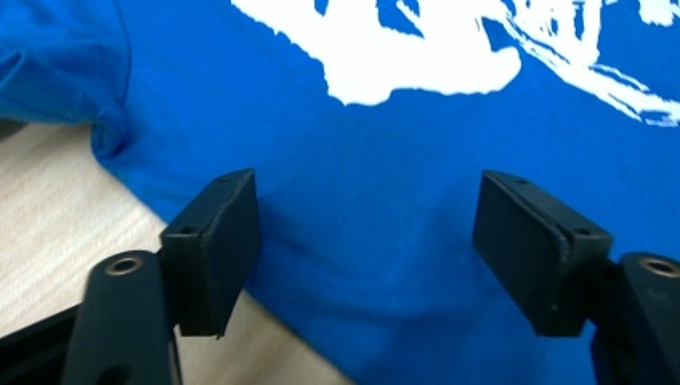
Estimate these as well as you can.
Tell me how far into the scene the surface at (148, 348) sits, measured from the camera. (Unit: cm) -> I'd say 4.8 centimeters.
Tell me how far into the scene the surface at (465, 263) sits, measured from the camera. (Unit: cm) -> I'd say 10.7 centimeters.
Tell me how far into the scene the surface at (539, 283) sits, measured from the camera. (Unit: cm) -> I'd say 7.2 centimeters.
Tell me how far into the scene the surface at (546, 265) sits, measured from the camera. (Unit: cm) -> I'd say 7.0 centimeters.
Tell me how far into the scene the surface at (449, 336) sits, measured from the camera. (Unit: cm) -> I'd say 9.9 centimeters.
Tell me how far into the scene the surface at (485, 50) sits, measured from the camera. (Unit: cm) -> I'd say 13.6 centimeters.
